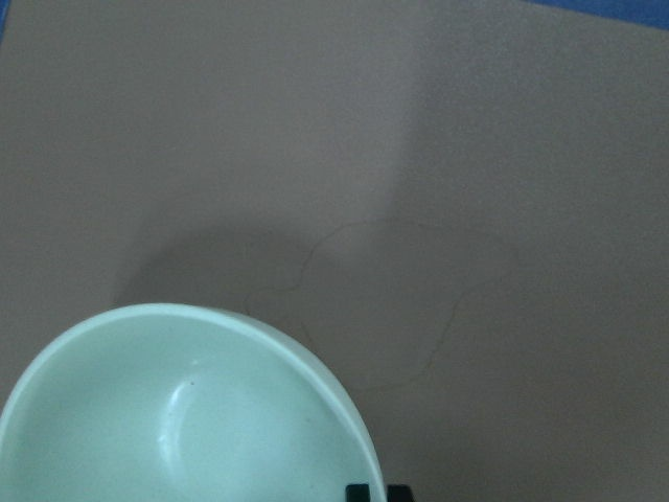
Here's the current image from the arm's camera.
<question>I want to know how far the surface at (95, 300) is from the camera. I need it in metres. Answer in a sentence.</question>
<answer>The estimated depth of the surface at (95, 300) from the camera is 0.217 m.</answer>
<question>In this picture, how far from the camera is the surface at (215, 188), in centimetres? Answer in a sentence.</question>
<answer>The distance between the lens and the surface at (215, 188) is 20.2 cm.</answer>
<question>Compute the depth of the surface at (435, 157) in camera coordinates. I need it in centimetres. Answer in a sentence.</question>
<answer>The range from the camera to the surface at (435, 157) is 18.6 cm.</answer>
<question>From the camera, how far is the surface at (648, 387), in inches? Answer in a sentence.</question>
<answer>In camera coordinates, the surface at (648, 387) has a depth of 6.9 in.</answer>
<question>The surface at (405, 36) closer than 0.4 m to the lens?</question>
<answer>Yes</answer>
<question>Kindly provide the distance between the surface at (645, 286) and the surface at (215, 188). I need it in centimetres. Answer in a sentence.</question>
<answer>The distance of the surface at (645, 286) from the surface at (215, 188) is about 17.0 cm.</answer>
